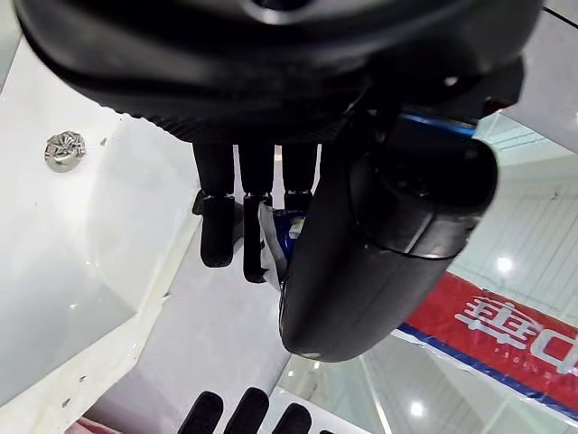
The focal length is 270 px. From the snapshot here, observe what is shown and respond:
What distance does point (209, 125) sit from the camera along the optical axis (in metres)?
0.06

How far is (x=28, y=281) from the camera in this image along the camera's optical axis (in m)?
0.31

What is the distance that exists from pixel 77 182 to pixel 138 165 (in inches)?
3.11

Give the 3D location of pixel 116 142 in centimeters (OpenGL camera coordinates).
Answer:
(-25.2, 11.6, -36.9)

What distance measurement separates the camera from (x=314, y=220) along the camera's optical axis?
5.6 centimetres

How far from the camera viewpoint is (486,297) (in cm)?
11.3

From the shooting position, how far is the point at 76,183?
344 mm

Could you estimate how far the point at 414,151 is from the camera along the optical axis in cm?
4.8

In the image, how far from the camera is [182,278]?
0.55 m

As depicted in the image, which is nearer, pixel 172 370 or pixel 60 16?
pixel 60 16

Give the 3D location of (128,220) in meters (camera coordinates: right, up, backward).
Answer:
(-0.262, 0.013, -0.412)

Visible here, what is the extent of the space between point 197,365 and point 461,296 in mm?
599

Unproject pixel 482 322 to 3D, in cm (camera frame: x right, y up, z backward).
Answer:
(6.9, -3.6, -10.5)

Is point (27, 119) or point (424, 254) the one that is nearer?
point (424, 254)

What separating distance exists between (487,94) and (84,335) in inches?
17.93

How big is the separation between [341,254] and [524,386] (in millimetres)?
96

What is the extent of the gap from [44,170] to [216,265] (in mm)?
302

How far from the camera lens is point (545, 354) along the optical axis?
0.10m

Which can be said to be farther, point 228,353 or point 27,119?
point 228,353

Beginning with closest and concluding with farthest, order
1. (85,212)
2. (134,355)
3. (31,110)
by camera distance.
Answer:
(31,110) < (85,212) < (134,355)

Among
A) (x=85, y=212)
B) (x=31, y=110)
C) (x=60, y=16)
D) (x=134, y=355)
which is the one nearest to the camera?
(x=60, y=16)

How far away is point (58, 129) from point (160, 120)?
13.41 inches

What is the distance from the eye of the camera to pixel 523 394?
0.10 meters
